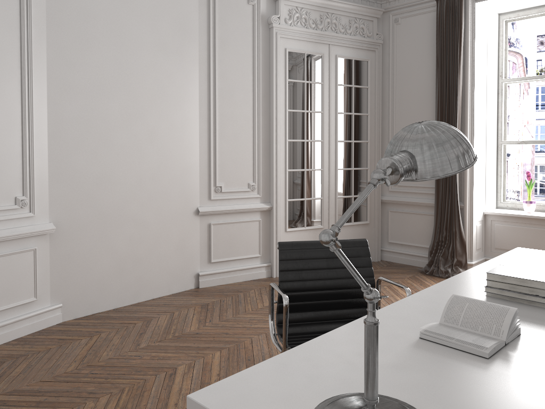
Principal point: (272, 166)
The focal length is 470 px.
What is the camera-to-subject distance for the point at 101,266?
4.04 meters

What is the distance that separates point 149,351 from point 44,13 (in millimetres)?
2670

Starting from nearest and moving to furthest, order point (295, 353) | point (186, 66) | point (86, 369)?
point (295, 353), point (86, 369), point (186, 66)

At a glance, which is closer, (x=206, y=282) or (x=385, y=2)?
(x=206, y=282)

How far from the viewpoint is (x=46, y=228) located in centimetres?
364

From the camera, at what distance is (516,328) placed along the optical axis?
1573 mm

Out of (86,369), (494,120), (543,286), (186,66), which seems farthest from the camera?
(494,120)

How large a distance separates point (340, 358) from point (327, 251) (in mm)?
965

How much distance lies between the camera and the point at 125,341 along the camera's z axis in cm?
342

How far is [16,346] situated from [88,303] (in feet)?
2.28

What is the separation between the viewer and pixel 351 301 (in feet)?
7.71

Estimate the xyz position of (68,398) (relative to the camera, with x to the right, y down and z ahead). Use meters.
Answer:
(-1.14, 1.29, 2.63)

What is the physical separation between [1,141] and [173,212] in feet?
5.43

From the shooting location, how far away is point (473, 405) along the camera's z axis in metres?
1.15

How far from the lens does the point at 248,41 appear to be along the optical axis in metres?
5.02

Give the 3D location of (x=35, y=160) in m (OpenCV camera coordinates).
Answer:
(-1.82, -0.05, 3.62)

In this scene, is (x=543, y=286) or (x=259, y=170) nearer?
(x=543, y=286)

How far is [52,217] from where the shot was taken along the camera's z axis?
374 cm

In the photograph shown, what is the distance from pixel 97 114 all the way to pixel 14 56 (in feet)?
2.53

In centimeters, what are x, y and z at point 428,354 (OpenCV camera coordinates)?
(48, 58, 144)

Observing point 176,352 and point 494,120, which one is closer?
point 176,352

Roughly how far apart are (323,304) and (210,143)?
110 inches

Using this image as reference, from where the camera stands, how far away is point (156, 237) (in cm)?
442
